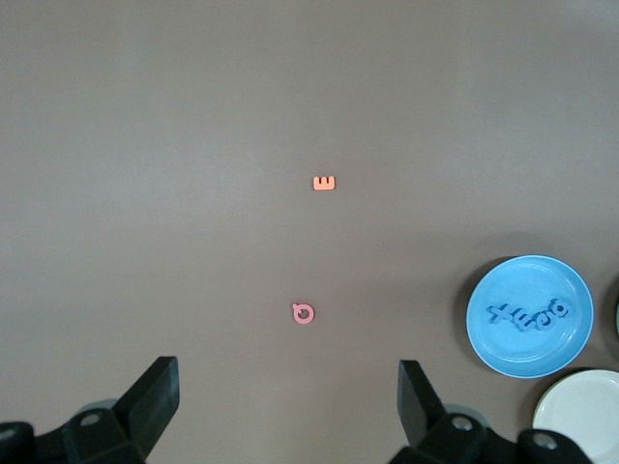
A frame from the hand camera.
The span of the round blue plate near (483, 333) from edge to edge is 19.7 cm.
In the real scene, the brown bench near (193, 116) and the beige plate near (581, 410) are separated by 78.9 cm, point to point.
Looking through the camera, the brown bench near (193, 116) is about 58.7 cm away.
